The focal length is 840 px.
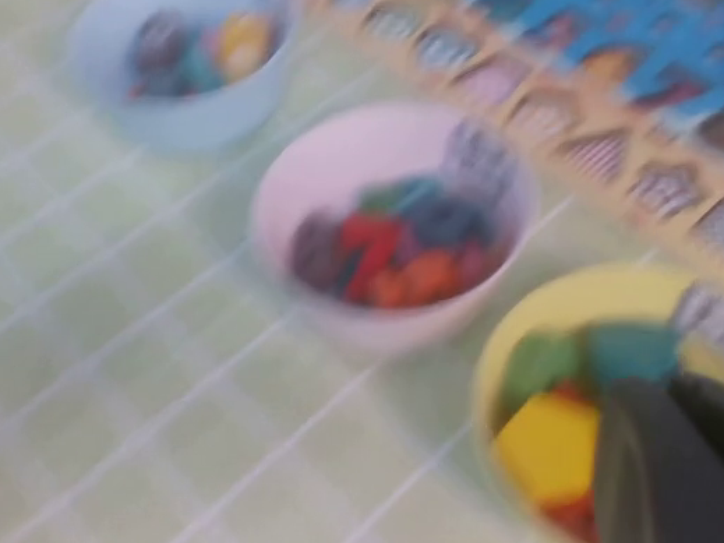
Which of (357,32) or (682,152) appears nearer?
(682,152)

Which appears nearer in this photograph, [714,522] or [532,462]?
[714,522]

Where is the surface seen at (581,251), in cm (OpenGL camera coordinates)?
(10.2, 0.9, -39.9)

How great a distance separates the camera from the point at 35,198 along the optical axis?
45.7 cm

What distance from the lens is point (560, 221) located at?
0.411 meters

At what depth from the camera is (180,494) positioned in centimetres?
34.1

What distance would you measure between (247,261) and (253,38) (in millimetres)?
132

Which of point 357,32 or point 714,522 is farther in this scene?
point 357,32

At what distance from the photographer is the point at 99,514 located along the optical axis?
0.339 metres

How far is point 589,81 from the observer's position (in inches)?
18.31

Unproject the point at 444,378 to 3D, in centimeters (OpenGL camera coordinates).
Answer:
(3.5, -4.6, -36.4)

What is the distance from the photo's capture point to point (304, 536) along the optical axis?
0.326 metres

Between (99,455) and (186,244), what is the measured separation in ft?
0.385

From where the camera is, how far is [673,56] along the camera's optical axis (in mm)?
470

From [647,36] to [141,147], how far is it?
0.291m

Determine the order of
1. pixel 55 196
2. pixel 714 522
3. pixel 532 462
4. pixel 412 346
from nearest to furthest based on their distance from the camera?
pixel 714 522, pixel 532 462, pixel 412 346, pixel 55 196

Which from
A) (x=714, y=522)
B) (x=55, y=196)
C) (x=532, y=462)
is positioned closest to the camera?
(x=714, y=522)

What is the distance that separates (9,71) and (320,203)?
25.1 centimetres

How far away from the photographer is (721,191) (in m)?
0.409

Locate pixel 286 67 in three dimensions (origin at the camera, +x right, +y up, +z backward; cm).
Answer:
(-4.2, 11.4, -47.3)

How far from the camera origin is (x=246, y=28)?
0.463 m

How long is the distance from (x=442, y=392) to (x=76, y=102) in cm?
29.5

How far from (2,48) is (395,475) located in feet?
1.297
